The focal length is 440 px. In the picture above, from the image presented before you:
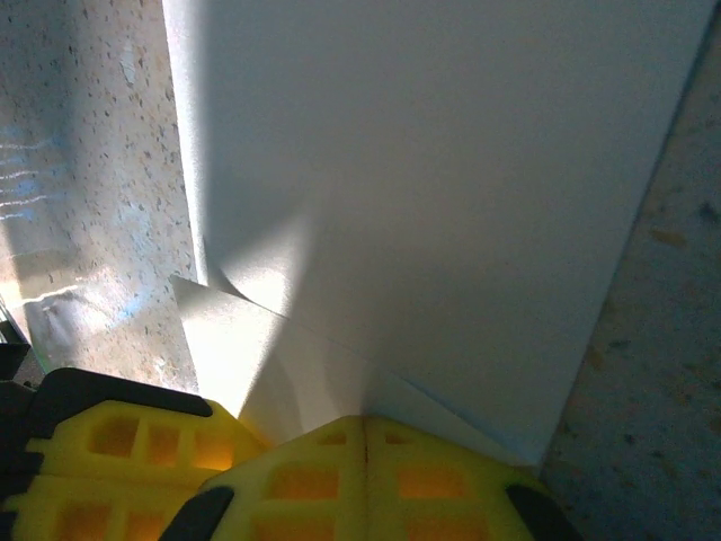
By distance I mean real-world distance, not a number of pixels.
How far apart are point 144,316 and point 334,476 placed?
0.405 feet

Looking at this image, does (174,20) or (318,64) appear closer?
(318,64)

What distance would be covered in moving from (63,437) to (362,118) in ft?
0.303

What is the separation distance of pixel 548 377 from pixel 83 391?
104mm

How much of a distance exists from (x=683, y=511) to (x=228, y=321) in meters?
0.101

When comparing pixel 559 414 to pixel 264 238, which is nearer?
pixel 559 414

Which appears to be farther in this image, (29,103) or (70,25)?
(29,103)

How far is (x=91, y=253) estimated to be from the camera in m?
0.186

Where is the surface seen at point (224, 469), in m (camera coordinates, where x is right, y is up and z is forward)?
(-0.036, -0.051, 0.115)

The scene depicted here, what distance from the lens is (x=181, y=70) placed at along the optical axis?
10.1cm

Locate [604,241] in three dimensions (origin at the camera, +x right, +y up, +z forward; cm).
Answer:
(2.9, 0.4, 5.2)

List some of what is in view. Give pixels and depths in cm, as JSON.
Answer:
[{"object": "sheet", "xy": [428, 169], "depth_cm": 6.5}]

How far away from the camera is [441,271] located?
69 mm

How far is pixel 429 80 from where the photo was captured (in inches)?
2.39

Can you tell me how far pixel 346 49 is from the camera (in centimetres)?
6.9

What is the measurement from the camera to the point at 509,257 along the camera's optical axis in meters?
0.061

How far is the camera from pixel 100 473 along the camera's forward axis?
0.094 metres

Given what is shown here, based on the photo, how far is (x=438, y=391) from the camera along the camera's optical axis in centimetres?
7.7
